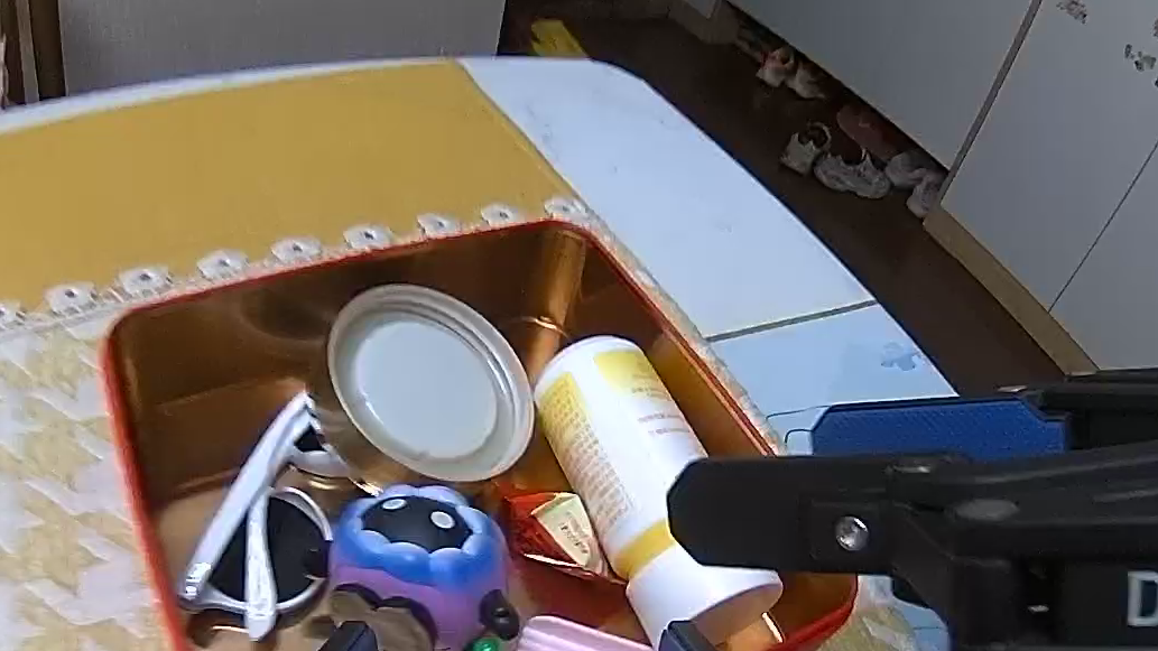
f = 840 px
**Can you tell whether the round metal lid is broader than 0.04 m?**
Yes.

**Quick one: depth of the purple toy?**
0.217 m.

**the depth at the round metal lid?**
0.281 m.

